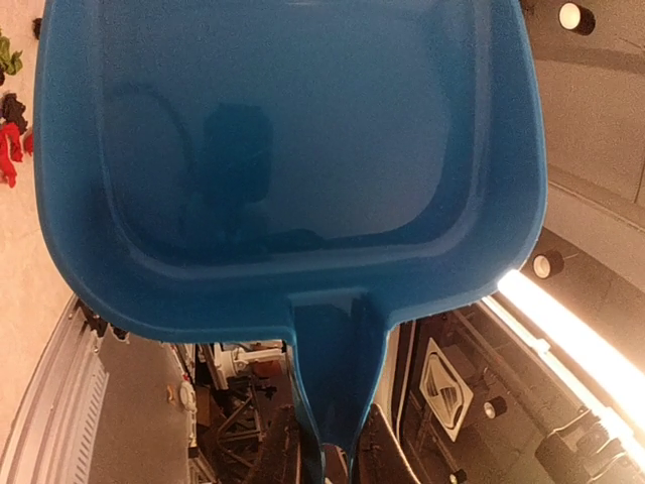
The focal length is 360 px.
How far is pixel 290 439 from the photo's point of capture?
0.077 meters

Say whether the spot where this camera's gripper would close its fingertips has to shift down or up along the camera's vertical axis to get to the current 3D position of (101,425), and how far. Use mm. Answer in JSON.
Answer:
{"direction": "down", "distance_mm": 182}

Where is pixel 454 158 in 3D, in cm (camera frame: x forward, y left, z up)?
(11.0, -4.3, 2.8)

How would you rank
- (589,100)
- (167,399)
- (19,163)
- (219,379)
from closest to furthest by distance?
(19,163) → (167,399) → (219,379) → (589,100)

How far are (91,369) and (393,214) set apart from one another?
0.447 m

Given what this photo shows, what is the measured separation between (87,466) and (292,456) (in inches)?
15.35

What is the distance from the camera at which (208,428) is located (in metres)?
2.840

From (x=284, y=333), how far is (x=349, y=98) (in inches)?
2.81

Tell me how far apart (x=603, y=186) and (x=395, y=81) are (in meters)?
2.688

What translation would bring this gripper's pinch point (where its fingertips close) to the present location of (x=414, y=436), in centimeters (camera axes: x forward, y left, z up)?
(441.2, -131.6, -273.7)

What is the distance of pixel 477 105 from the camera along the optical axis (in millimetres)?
105

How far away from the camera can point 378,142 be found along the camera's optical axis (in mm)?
108

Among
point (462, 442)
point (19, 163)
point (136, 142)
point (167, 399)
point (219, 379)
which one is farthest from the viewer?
point (462, 442)

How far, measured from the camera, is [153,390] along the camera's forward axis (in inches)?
23.34

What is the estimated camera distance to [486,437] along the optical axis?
302.6 centimetres

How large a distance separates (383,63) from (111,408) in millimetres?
515

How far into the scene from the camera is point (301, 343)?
80mm

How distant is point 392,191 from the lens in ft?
0.363

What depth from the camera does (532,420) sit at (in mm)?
2450

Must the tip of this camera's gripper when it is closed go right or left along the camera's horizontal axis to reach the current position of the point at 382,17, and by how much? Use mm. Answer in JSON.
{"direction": "right", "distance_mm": 18}

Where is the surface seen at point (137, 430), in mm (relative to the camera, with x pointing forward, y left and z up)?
(458, 295, -297)

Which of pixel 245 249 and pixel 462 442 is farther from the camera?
pixel 462 442

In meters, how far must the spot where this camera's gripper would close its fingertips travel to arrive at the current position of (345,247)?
0.052

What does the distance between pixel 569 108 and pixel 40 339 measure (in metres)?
3.049

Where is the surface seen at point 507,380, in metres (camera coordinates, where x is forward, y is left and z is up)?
(2.789, -1.680, -1.260)

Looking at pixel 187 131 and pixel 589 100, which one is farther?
pixel 589 100
